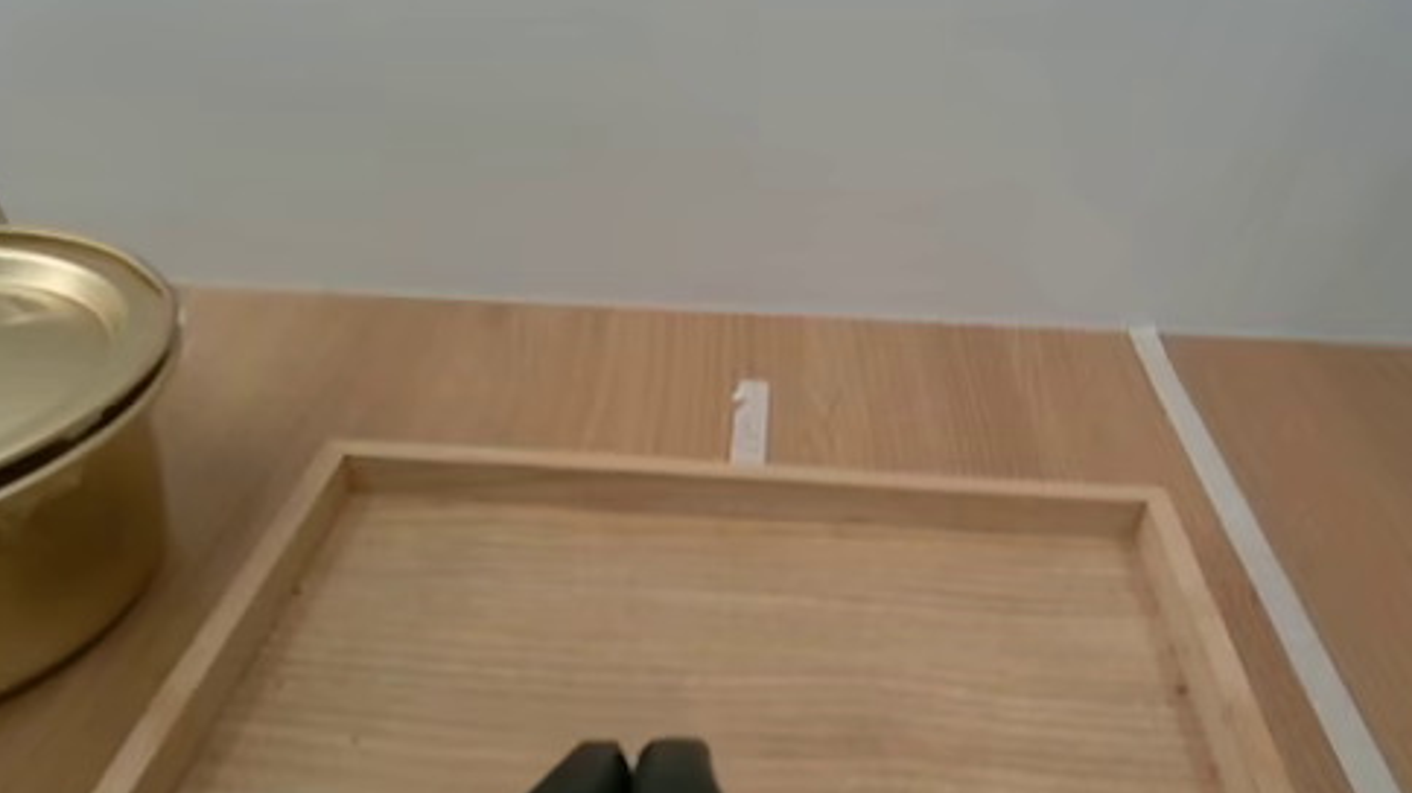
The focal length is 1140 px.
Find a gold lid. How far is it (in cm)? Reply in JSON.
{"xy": [10, 336], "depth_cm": 30.0}
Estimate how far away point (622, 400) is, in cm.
42.3
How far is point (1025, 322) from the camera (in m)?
0.48
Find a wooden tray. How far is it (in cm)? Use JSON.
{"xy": [970, 695], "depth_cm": 29.4}
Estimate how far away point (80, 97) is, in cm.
44.1
